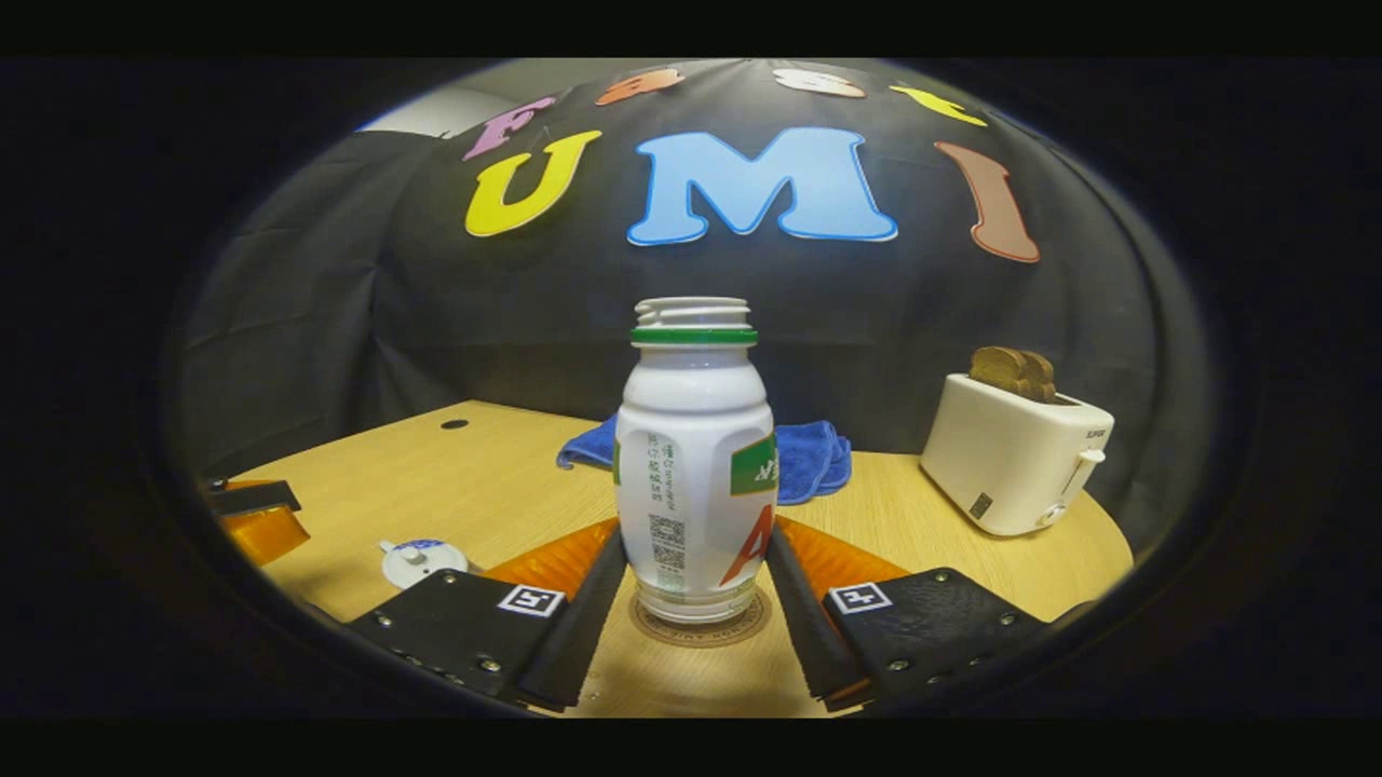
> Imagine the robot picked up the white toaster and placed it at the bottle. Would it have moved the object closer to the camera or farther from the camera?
closer
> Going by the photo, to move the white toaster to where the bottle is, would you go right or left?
left
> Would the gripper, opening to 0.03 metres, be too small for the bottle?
yes
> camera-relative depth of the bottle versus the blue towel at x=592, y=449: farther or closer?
closer
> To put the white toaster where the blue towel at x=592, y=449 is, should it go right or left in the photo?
left
